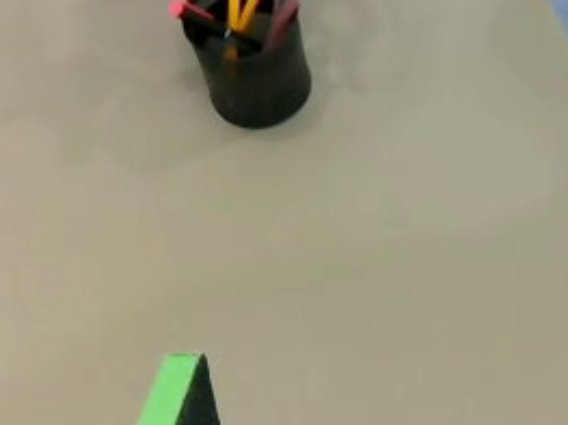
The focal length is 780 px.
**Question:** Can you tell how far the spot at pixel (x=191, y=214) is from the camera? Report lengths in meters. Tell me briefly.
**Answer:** Depth: 0.586 meters.

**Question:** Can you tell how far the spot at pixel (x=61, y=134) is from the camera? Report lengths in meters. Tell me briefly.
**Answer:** Depth: 0.629 meters.

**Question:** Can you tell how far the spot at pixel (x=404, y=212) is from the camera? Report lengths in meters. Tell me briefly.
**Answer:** Depth: 0.563 meters.

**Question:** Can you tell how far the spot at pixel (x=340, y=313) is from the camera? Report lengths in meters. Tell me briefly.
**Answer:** Depth: 0.541 meters.

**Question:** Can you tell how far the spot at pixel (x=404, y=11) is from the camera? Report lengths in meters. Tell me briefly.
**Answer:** Depth: 0.633 meters.

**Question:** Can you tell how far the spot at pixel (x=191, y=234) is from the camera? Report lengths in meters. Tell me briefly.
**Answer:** Depth: 0.580 meters.

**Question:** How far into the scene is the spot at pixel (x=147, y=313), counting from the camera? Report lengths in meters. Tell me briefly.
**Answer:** That's 0.560 meters.

